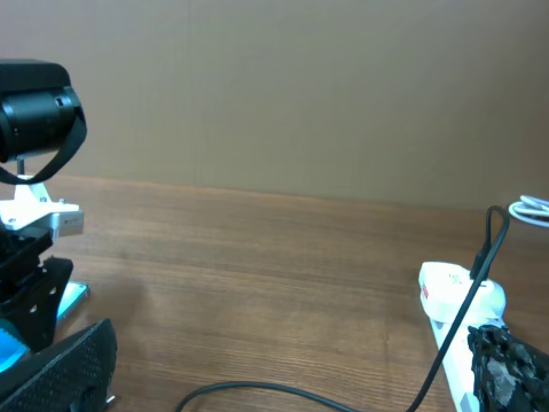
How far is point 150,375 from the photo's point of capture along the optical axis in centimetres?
30.8

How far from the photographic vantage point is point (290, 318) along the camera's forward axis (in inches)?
14.64

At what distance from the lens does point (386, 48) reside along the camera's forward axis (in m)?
0.53

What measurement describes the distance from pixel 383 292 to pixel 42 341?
325 millimetres

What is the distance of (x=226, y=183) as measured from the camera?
0.66 m

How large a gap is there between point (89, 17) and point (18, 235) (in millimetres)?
428

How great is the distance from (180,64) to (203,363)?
451mm

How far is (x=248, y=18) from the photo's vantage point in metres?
0.54

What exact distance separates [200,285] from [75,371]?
34.4cm

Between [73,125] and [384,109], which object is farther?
[384,109]

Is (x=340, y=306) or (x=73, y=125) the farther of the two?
(x=340, y=306)

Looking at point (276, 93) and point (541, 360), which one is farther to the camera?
point (276, 93)

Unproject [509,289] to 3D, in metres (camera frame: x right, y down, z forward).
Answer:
(0.279, 0.099, 0.423)

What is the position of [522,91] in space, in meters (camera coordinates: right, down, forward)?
(0.370, -0.171, 0.530)

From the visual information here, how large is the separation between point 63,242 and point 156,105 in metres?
0.26

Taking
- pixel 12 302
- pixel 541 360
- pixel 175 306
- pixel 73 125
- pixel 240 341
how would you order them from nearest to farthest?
pixel 541 360
pixel 12 302
pixel 73 125
pixel 240 341
pixel 175 306

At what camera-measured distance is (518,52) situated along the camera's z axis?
0.51 metres

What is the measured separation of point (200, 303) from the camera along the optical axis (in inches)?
15.32

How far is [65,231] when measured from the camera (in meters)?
0.36

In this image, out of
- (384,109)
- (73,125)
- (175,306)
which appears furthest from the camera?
(384,109)

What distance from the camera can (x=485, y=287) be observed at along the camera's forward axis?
331mm

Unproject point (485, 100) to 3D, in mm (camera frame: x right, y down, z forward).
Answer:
(320, -160, 543)

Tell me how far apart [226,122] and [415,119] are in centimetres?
30.3
